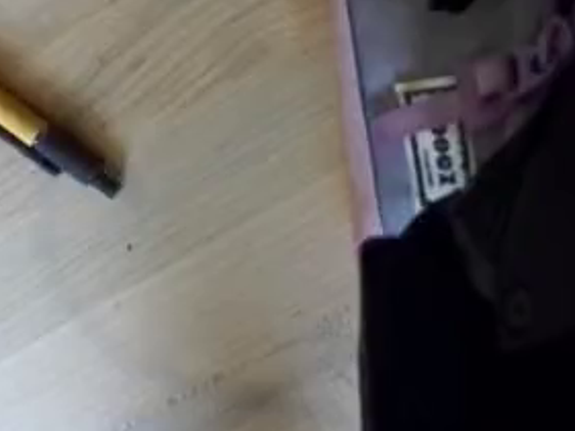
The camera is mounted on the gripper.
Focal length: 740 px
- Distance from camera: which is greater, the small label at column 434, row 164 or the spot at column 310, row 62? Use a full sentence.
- Of the small label at column 434, row 164 and the spot at column 310, row 62, the one sitting further away is the spot at column 310, row 62.
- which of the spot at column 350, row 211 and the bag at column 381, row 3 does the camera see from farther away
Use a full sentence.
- For the spot at column 350, row 211 versus the bag at column 381, row 3, the deeper object is the spot at column 350, row 211.
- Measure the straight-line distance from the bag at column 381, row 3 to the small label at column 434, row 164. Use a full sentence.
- From the bag at column 381, row 3 to the small label at column 434, row 164 it is 1.8 inches.
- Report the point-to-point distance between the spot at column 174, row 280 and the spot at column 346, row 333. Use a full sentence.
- Between the spot at column 174, row 280 and the spot at column 346, row 333, the distance is 2.7 inches.
